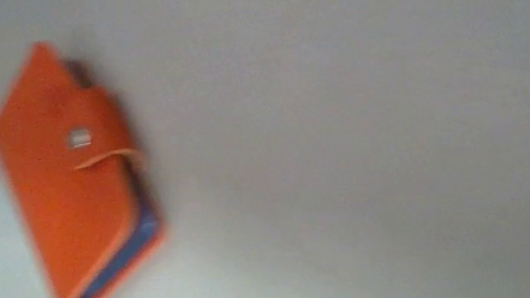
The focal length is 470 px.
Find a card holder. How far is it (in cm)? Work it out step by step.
Pixel: (72, 160)
Edges: (28, 56), (120, 280)
Size in pixels = sqrt((120 - 28)^2 + (280 - 56)^2) = 242 px
Real size ≈ 10.7 cm
Distance from the camera = focal length * real size / size in pixels = 470 * 10.7 / 242 = 20.8 cm
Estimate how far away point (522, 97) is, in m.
0.125
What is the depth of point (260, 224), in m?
0.168
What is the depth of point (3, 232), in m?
0.253
